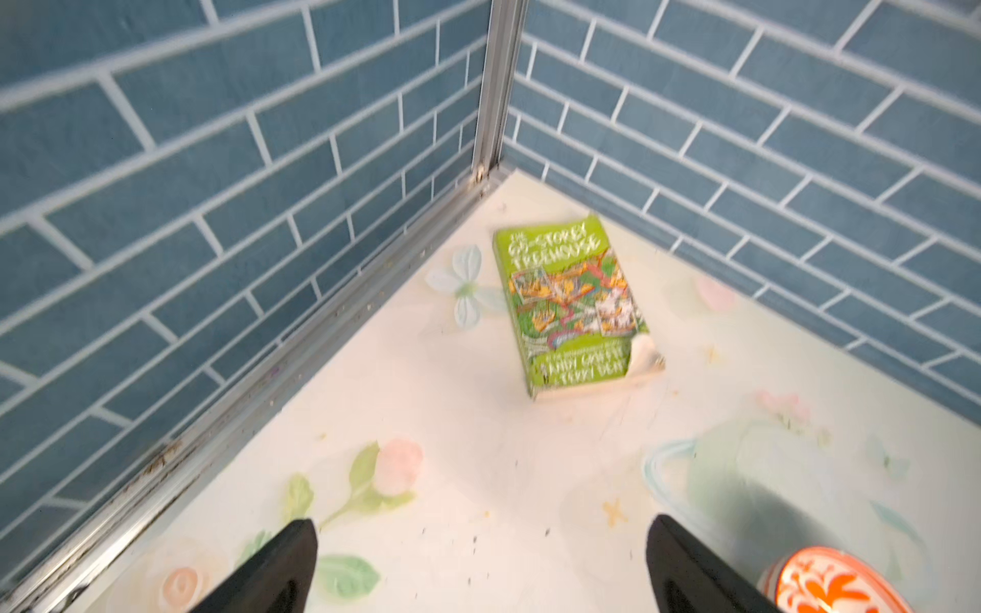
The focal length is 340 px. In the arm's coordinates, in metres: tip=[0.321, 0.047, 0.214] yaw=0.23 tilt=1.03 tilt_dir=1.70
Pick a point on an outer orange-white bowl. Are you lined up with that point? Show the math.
Outer orange-white bowl: at (819, 582)
Spot straight below the gripper: (435, 542)
Gap right in the image ≈ 0.286 m
Gap up in the image ≈ -0.025 m
Image right, in the arm's axes = (cos(yaw), sin(yaw)) = (cos(0.23), sin(0.23)) = (0.974, 0.228)
Image up, in the arm's axes = (-sin(yaw), cos(yaw)) = (-0.228, 0.974)
Move = gap right * image right + gap up * image up = 0.286 * (0.974, 0.228) + (-0.025) * (-0.228, 0.974) = (0.284, 0.041) m
New position = tip + move = (0.321, 0.047) + (0.284, 0.041) = (0.605, 0.088) m
Distance to move = sqrt(0.284^2 + 0.041^2) = 0.287 m
Lined up (within 0.02 m)? 0.287 >= 0.02, so no
